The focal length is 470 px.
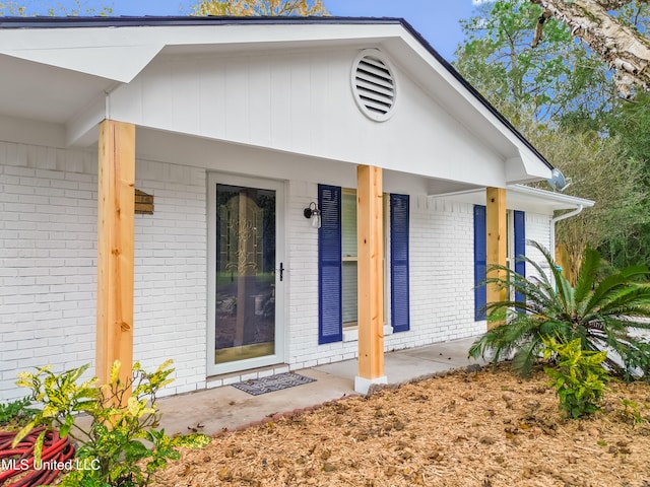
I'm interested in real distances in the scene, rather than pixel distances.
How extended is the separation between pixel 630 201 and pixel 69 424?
14612 millimetres

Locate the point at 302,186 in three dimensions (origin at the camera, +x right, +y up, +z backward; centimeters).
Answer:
(-26, 65, -528)

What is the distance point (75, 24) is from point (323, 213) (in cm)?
336

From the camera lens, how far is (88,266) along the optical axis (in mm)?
3820

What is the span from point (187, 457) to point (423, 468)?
4.71 feet

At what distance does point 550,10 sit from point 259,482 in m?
3.69

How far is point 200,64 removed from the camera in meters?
3.25

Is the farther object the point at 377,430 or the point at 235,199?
the point at 235,199

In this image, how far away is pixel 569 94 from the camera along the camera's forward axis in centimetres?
1802

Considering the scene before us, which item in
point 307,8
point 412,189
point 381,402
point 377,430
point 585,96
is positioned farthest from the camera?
point 585,96

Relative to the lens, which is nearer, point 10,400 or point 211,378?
point 10,400

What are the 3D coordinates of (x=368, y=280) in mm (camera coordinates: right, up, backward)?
(397, -341, -4281)

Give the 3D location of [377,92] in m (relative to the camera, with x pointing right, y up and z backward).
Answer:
(0.50, 1.45, -4.48)

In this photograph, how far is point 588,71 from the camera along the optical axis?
17.0m

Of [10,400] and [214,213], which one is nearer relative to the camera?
[10,400]

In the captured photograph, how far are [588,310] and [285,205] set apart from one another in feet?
11.1

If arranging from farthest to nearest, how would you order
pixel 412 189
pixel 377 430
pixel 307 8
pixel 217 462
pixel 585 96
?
pixel 585 96, pixel 307 8, pixel 412 189, pixel 377 430, pixel 217 462

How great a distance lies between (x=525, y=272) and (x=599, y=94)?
12.3m

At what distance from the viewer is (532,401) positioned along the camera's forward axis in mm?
4016

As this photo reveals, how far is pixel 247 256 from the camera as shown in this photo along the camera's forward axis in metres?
4.86

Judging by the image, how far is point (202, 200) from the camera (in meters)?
4.47

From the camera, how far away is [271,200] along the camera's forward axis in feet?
16.7

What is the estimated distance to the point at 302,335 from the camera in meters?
5.22
